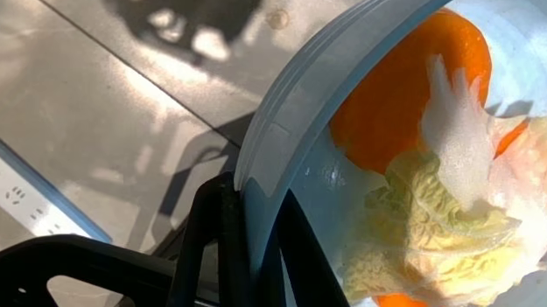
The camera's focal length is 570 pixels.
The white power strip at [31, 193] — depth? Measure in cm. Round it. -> 67 cm
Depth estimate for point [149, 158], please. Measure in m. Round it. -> 0.70 m
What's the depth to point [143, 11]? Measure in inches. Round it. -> 25 in
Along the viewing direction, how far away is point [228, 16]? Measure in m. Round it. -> 0.66 m
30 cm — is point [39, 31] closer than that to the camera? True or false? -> false
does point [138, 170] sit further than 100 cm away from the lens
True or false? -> false
